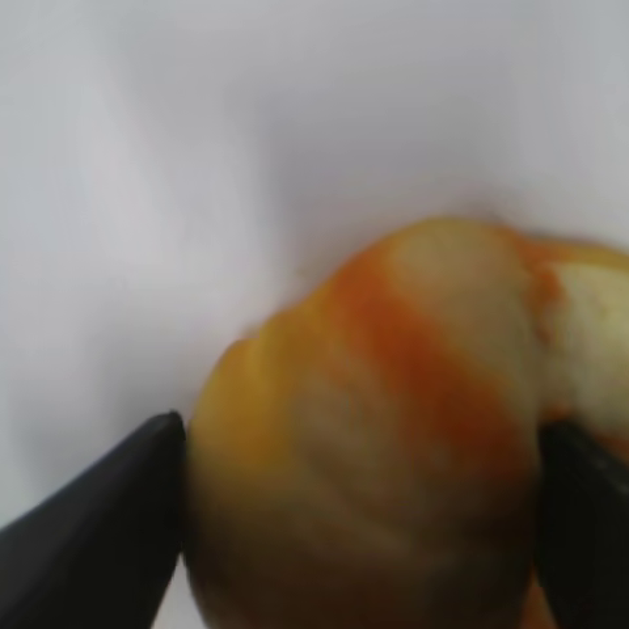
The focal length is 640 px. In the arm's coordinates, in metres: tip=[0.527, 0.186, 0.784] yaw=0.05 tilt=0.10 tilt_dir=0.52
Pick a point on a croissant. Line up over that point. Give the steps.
Croissant: pixel (422, 329)
Where the gripper would land: (358, 470)
Gap right in the picture ~ 0.009 m
Gap up in the picture ~ 0.032 m
Picture right, in the arm's axes = (cos(yaw), sin(yaw)) = (cos(0.05), sin(0.05)) = (0.999, 0.050)
Picture up, in the arm's axes = (-sin(yaw), cos(yaw)) = (-0.050, 0.999)
Move = gap right * picture right + gap up * picture up = 0.009 * (0.999, 0.050) + 0.032 * (-0.050, 0.999) = (0.007, 0.032) m
Target = tip + move = (0.527, 0.186) + (0.007, 0.032) = (0.534, 0.218) m
Length of the move = sqrt(0.007**2 + 0.032**2) = 0.033 m
Lined up to begin with (within 0.02 m)? 0.033 >= 0.02, so no
